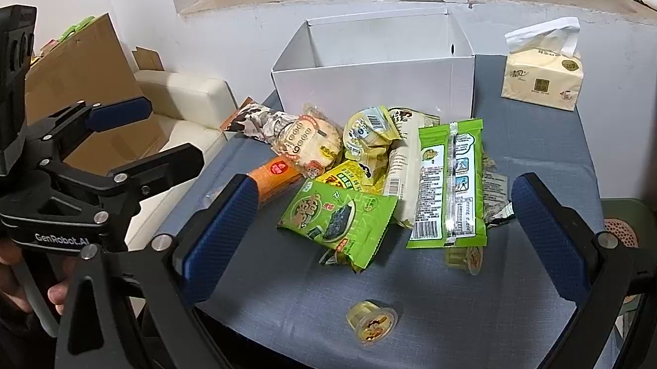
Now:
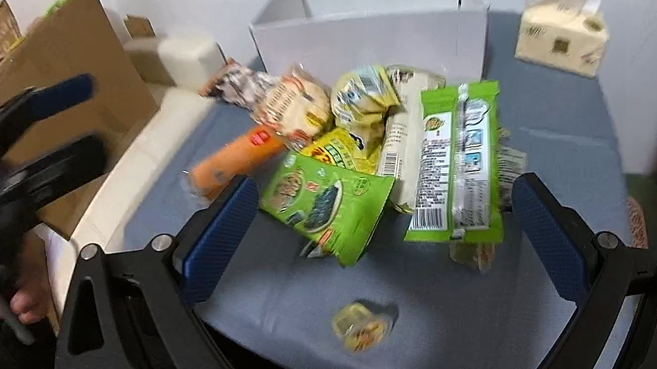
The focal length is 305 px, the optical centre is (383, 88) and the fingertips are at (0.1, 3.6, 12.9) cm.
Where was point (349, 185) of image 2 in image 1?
[361, 204]
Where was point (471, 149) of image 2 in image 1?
[460, 173]
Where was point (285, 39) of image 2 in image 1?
[301, 83]
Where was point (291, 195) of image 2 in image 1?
[310, 214]
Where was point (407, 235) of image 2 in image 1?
[408, 244]
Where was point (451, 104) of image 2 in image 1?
[443, 138]
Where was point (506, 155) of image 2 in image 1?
[490, 178]
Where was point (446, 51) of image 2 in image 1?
[440, 93]
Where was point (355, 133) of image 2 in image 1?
[364, 163]
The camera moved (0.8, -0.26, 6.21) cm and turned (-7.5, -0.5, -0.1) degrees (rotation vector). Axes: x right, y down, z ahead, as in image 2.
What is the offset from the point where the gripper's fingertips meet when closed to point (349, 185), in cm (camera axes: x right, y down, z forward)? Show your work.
In image 1: (361, 204)
Lens distortion: too large to triangulate
Estimated depth ~ 24.4 cm
Right of the camera ~ -2.8 cm
Down from the camera ~ 8.1 cm
From the fingertips = (right, down, depth) - fingertips = (-2.8, 8.1, 24.4) - (0.1, 3.6, 12.9) = (-2.9, 4.5, 11.5) cm
Between the fingers? no
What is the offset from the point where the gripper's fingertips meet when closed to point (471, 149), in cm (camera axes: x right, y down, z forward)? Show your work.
In image 1: (460, 173)
Lens distortion: too large to triangulate
Estimated depth ~ 24.5 cm
Right of the camera ~ 7.5 cm
Down from the camera ~ 5.1 cm
From the fingertips = (right, down, depth) - fingertips = (7.5, 5.1, 24.5) - (0.1, 3.6, 12.9) = (7.4, 1.5, 11.6) cm
Between the fingers? no
